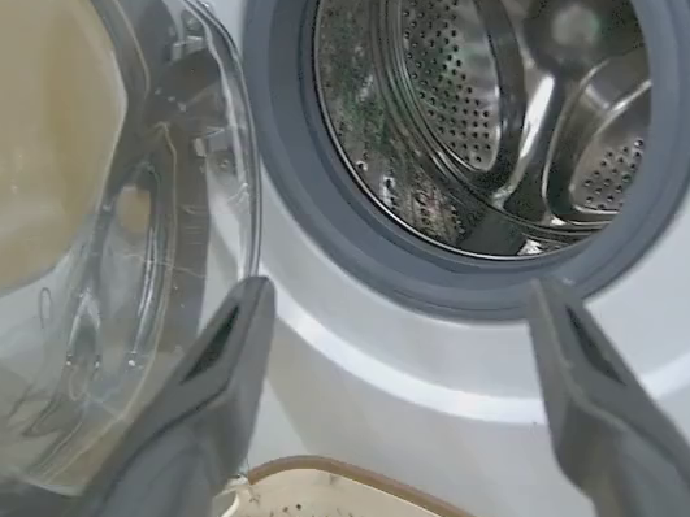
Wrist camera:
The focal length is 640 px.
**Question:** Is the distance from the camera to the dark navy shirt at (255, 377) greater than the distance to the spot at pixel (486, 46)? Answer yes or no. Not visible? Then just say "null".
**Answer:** null

**Question:** Point to the grey gasket, then give the depth in mm. Not visible? Then just say "null".
**Answer:** (681, 57), 330 millimeters

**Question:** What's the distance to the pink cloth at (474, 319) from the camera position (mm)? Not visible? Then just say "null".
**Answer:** null

